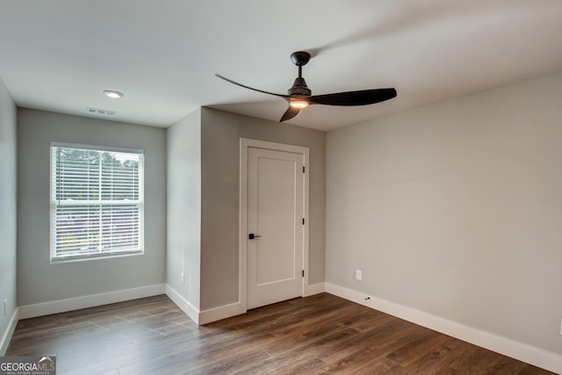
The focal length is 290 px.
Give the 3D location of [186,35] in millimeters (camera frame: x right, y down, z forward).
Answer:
(-614, -988, 1910)

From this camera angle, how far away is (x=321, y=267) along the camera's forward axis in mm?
4504

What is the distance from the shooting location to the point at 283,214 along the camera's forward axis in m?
4.08

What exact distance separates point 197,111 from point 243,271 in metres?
2.02

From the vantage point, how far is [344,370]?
2.44 meters

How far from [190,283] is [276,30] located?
2952 millimetres

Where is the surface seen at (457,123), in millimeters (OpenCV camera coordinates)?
(1824, -661, 3027)

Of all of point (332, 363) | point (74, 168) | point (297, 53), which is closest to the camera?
point (297, 53)

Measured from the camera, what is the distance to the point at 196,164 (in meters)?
3.47

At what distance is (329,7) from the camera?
1.62 meters

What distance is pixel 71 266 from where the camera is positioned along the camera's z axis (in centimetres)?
371

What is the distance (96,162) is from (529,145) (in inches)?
190

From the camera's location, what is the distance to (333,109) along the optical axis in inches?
136

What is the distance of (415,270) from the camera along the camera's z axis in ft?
11.1

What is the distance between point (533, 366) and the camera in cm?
246

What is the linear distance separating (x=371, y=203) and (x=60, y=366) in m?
3.61

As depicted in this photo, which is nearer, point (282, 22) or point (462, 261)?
point (282, 22)

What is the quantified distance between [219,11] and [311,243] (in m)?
3.38

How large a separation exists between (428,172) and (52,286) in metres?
4.68

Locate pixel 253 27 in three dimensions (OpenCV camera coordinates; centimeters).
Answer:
(-17, -99, 182)

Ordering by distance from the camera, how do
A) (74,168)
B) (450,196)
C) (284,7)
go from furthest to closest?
1. (74,168)
2. (450,196)
3. (284,7)

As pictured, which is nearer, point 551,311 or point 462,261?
point 551,311
